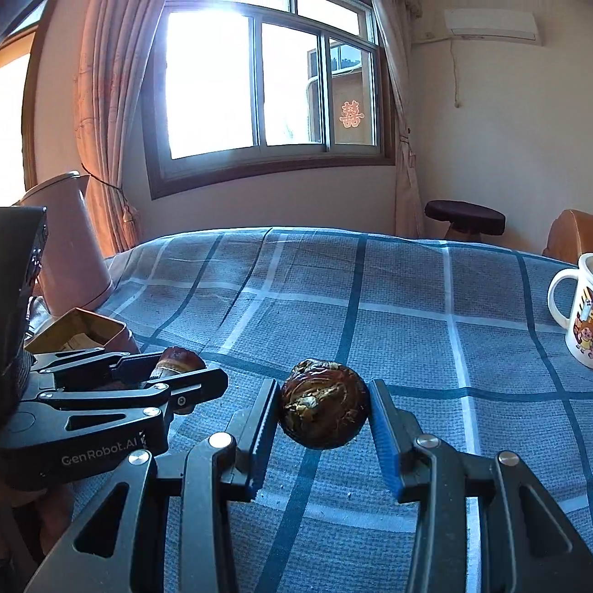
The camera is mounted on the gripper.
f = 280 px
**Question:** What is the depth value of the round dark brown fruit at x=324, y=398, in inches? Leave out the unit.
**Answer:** 4.0

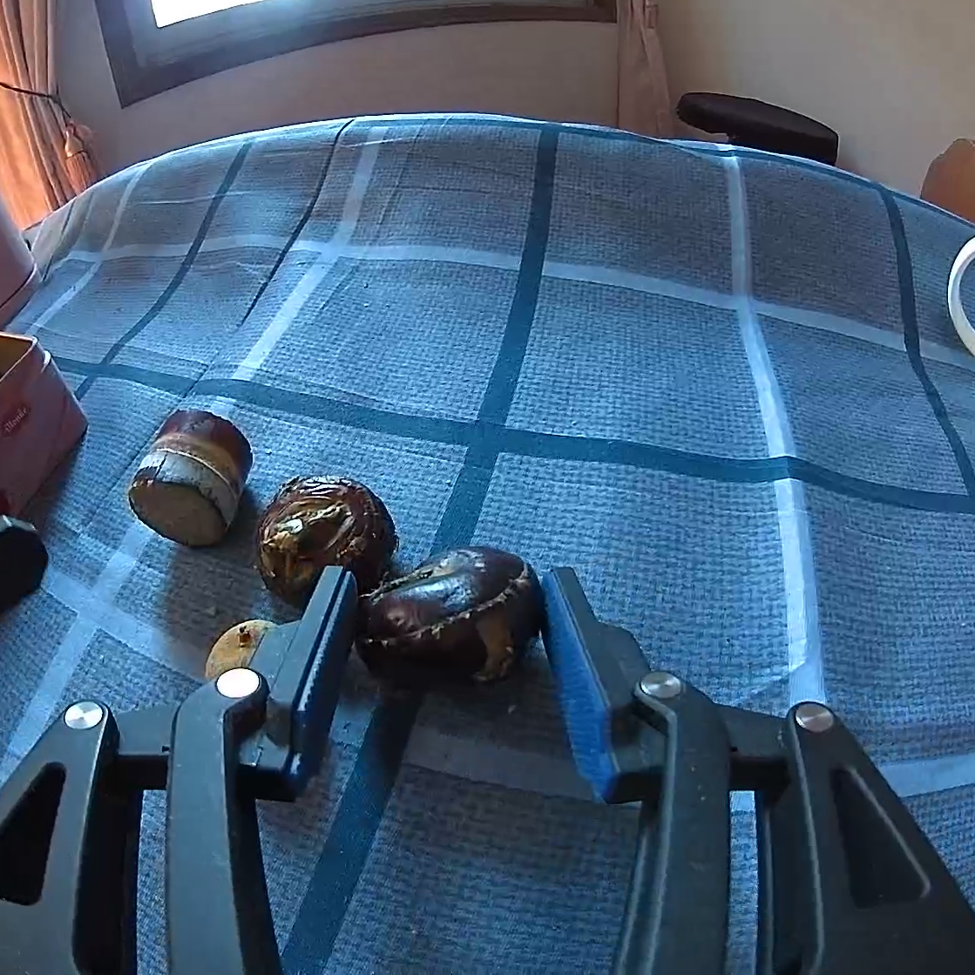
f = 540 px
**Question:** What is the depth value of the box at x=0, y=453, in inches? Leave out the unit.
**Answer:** 6.2

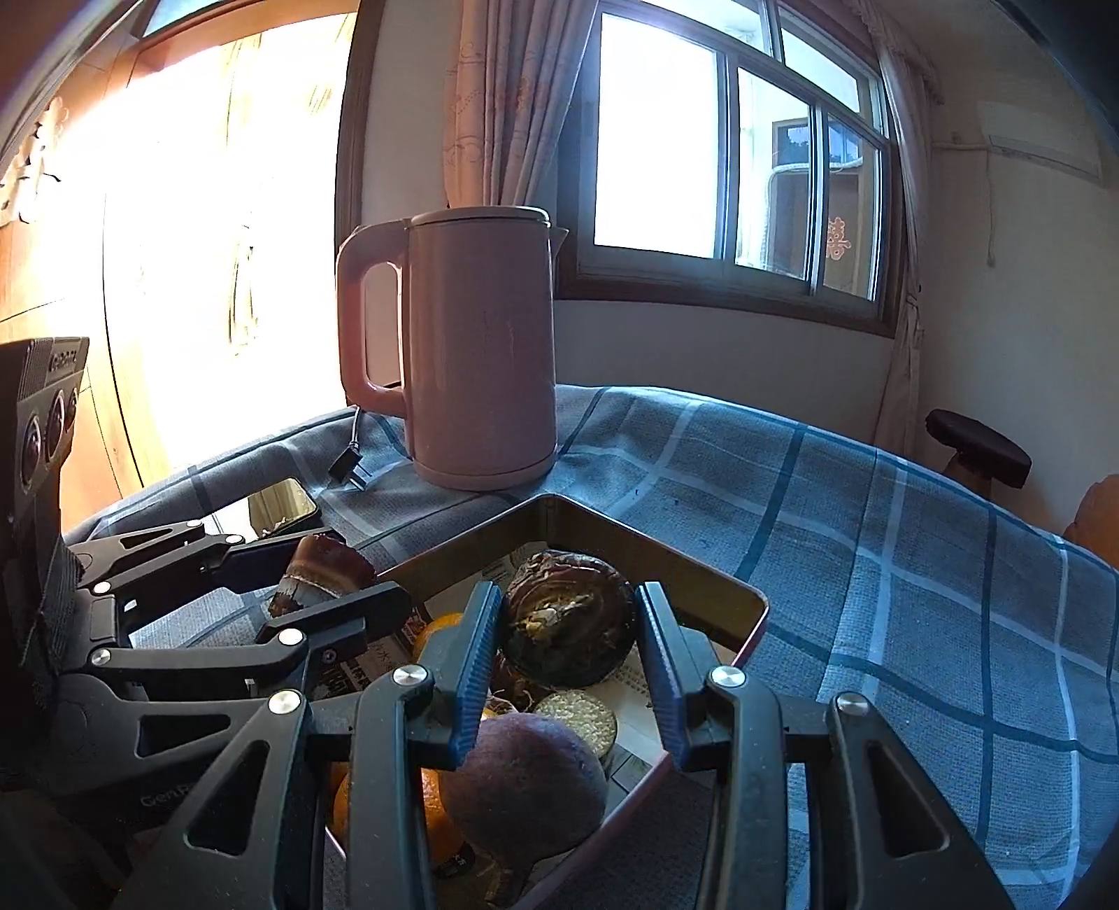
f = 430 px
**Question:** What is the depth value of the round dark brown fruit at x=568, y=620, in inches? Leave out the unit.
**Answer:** 3.9

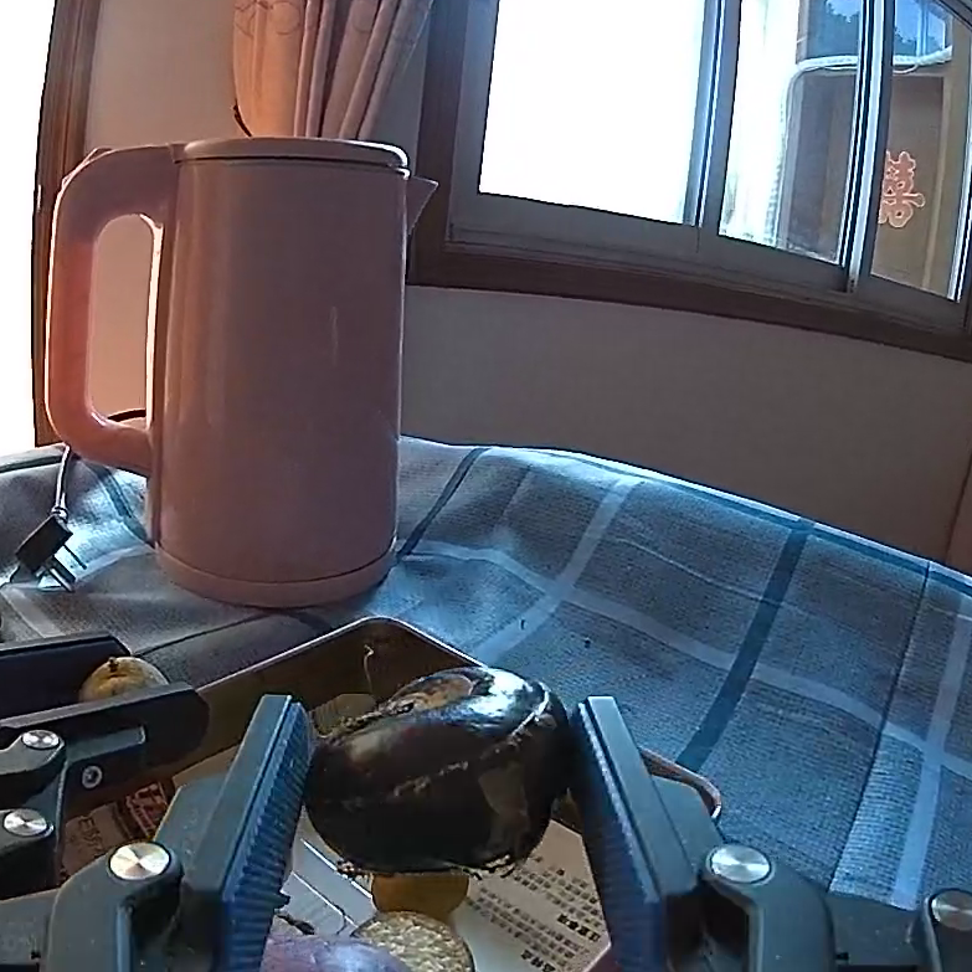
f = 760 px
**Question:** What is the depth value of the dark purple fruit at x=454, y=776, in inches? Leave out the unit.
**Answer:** 3.9

